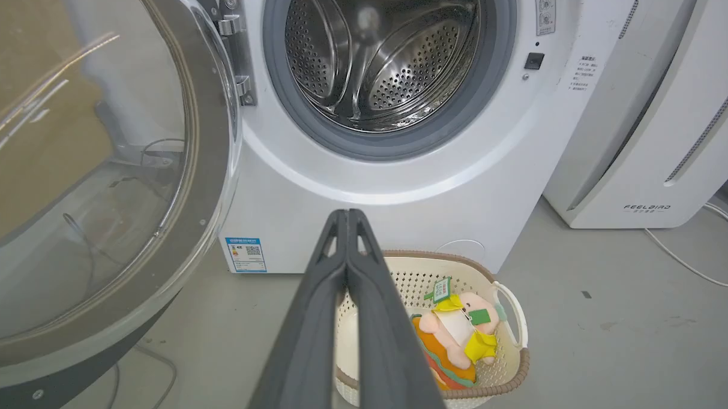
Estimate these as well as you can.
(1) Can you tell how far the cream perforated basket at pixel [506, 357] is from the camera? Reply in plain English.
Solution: The cream perforated basket at pixel [506, 357] sits about 444 mm away.
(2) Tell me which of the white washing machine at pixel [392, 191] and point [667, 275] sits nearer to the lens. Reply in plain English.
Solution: The white washing machine at pixel [392, 191] is in front.
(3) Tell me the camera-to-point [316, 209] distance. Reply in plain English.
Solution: Estimated at 535 mm.
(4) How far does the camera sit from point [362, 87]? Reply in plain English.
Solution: It's 786 mm away.
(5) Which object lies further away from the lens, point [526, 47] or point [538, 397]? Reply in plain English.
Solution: Point [538, 397] is more distant.
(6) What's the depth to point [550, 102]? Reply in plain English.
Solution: That's 427 mm.
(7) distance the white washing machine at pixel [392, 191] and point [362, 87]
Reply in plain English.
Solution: My estimate is 390 mm.
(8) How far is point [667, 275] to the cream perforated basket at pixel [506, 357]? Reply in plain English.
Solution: It's about 641 mm.
